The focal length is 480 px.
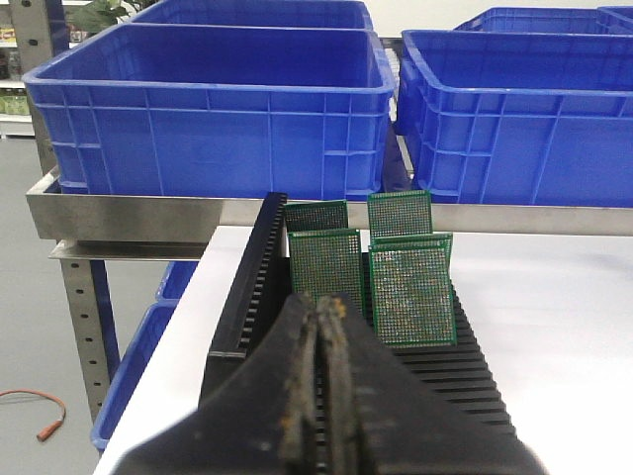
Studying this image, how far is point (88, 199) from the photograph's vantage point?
2.007 ft

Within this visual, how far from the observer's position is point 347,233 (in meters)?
0.397

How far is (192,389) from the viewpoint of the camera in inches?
14.18

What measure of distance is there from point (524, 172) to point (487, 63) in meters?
0.307

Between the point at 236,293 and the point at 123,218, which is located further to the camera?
the point at 123,218

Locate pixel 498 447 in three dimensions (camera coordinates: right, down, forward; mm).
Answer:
(22, 29, 60)

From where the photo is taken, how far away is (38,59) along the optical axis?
68.5 centimetres

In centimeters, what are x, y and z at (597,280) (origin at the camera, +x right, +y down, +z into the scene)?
(29.7, 6.9, 51.8)

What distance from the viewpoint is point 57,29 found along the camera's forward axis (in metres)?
0.693

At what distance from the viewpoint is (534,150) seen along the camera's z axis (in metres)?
0.584

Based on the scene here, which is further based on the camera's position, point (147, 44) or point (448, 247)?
point (147, 44)

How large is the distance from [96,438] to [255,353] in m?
0.829

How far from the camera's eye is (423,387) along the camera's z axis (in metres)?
0.077

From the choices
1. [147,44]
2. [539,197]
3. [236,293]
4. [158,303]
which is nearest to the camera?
[236,293]

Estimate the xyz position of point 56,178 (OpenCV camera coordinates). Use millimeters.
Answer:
(-343, -49, 645)

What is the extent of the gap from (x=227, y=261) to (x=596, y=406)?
363 mm

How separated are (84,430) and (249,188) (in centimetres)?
101.2

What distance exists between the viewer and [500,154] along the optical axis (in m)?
0.587

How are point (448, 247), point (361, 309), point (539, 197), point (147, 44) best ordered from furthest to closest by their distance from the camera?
point (147, 44)
point (539, 197)
point (361, 309)
point (448, 247)

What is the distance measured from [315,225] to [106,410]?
0.596 m

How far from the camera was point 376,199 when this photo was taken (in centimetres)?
46.4

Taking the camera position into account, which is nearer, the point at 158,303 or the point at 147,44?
the point at 147,44

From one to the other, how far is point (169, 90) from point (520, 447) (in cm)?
54.6
